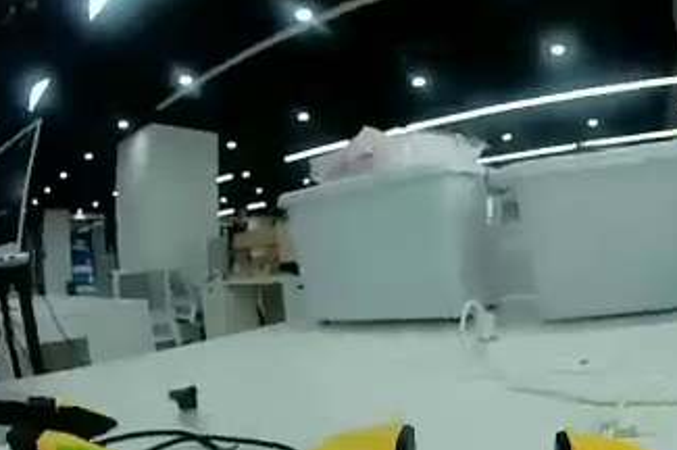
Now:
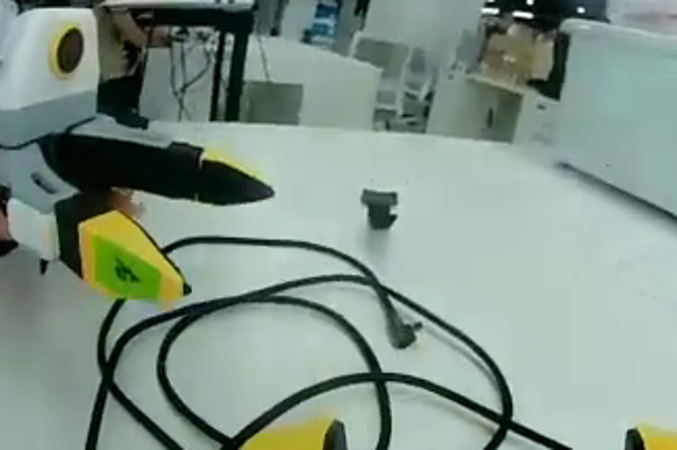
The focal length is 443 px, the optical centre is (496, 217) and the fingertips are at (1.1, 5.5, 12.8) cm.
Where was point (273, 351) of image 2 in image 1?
out of view
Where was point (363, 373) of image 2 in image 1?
out of view
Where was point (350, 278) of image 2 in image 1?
[178, 440]
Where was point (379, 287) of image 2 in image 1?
[199, 438]
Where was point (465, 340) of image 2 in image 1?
[271, 445]
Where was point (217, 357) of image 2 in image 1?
out of view
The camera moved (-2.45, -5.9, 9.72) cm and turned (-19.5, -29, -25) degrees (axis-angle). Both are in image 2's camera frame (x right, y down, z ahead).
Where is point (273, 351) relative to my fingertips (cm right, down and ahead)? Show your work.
Same point in image 1: out of view, so can't triangulate
Depth ≈ 19.1 cm
Right of the camera ≈ -11.0 cm
Down from the camera ≈ 6.6 cm
From the fingertips = (right, down, depth) - fingertips = (-11.0, 6.6, 19.1) - (1.1, 5.5, 12.8) = (-12.1, 1.1, 6.3) cm
Between the fingers? no
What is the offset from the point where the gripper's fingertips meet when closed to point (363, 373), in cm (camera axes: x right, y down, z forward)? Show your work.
Same point in image 1: out of view, so can't triangulate
Depth ≈ 18.6 cm
Right of the camera ≈ -6.0 cm
Down from the camera ≈ 7.1 cm
From the fingertips = (right, down, depth) - fingertips = (-6.0, 7.1, 18.6) - (1.1, 5.5, 12.8) = (-7.1, 1.6, 5.8) cm
Between the fingers? no
